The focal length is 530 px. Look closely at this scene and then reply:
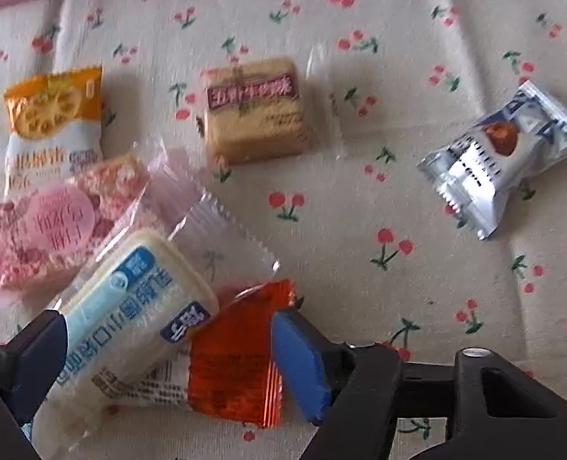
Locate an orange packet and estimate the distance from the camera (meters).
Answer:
(242, 356), 0.175 meters

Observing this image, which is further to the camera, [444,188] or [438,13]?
[438,13]

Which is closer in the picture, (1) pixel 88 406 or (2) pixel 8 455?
(2) pixel 8 455

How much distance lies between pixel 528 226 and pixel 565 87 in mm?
67

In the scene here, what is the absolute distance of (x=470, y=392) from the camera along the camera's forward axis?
0.264 ft

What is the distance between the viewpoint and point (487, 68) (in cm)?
21.0

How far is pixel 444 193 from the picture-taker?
19.7cm

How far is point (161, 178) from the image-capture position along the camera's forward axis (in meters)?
0.19

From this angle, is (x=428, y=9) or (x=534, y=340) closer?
(x=534, y=340)

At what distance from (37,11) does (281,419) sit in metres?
0.23

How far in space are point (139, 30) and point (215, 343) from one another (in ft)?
0.50

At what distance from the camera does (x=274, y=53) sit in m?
0.22

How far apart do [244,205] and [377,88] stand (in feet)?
0.24

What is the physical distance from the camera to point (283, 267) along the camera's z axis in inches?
7.75

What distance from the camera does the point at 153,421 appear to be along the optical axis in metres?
0.18

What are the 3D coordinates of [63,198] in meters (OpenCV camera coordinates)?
(-0.079, -0.011, 0.182)

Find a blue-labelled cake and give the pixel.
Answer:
(128, 328)

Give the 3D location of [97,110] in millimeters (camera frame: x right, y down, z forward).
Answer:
(-79, -52, 216)

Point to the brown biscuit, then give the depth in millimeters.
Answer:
(257, 113), 194 millimeters

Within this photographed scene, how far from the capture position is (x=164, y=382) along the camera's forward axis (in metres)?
0.17
